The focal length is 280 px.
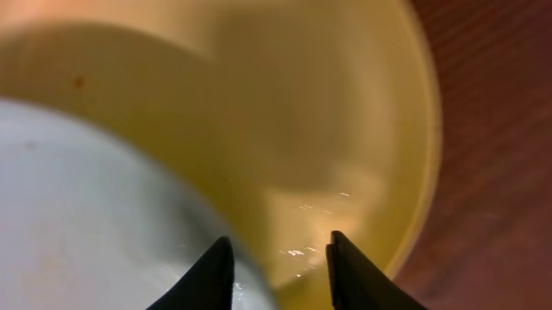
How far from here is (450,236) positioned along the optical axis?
0.125 m

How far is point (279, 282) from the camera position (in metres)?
0.125

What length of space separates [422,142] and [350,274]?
0.074 m

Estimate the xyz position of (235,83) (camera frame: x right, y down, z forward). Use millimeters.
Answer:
(-16, -29, 115)

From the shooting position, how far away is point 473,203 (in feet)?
0.404

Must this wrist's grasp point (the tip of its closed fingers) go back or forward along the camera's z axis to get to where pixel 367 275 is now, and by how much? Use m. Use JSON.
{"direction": "back", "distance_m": 0.030}

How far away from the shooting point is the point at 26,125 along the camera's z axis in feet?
0.371

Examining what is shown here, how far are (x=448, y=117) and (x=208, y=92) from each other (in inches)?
4.01

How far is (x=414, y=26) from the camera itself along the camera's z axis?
11.2 cm

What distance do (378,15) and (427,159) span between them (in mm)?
63

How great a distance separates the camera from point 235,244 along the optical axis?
12.2 cm

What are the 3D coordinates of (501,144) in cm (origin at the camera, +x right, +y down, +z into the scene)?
(9.8, -0.4, 11.9)

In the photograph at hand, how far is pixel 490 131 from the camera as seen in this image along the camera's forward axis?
0.119m

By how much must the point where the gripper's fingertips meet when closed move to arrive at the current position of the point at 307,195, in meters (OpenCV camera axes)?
(0.015, -0.017, 0.025)

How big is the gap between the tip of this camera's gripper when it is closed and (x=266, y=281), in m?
0.037

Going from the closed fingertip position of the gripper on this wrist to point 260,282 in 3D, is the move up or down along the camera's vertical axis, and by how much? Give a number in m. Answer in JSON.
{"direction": "down", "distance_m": 0.023}

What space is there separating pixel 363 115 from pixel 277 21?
52mm

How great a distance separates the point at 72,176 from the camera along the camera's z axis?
0.116 metres

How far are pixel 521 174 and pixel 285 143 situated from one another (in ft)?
0.341

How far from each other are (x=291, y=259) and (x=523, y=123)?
11.6cm

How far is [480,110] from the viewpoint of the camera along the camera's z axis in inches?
4.63

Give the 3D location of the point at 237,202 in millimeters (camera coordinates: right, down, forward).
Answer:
(-15, 21, 121)
